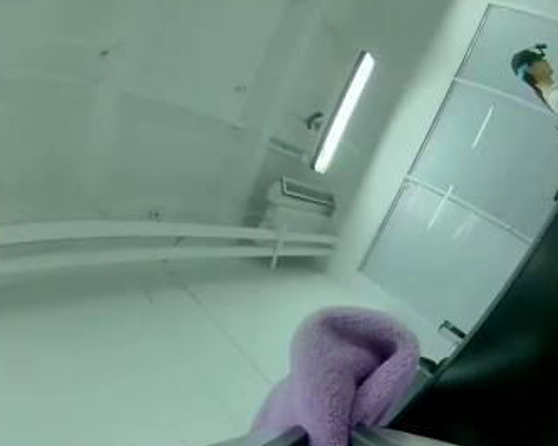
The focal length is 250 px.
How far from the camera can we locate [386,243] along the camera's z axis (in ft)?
8.749

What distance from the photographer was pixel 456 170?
2212 millimetres

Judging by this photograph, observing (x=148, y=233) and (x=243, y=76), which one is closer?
(x=148, y=233)

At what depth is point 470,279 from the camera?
198.1 cm

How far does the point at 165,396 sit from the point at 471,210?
2823mm

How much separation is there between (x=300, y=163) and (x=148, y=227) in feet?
7.184

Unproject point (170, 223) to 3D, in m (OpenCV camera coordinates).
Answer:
(-0.737, -0.016, 1.739)

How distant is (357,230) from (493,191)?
1.525 metres

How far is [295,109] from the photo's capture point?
2.975 metres

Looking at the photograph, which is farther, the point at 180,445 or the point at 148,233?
the point at 148,233

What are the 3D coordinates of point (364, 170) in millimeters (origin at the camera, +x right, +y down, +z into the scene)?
(984, -656, 2968)

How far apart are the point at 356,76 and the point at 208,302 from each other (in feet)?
7.456

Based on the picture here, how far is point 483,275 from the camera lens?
189.8cm

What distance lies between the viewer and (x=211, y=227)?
77.01 inches

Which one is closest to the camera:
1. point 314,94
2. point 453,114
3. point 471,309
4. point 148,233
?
point 148,233

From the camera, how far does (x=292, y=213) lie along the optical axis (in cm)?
281.7

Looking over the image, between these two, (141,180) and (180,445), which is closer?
(180,445)

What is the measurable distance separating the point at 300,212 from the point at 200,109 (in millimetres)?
1426

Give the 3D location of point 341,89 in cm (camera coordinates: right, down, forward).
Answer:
(72.8, -174.7, 321.4)

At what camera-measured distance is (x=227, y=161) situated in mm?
2732

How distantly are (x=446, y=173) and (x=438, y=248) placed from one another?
78.2 centimetres

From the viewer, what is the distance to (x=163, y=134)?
2244 millimetres

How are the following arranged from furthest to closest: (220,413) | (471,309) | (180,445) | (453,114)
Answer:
1. (453,114)
2. (471,309)
3. (220,413)
4. (180,445)
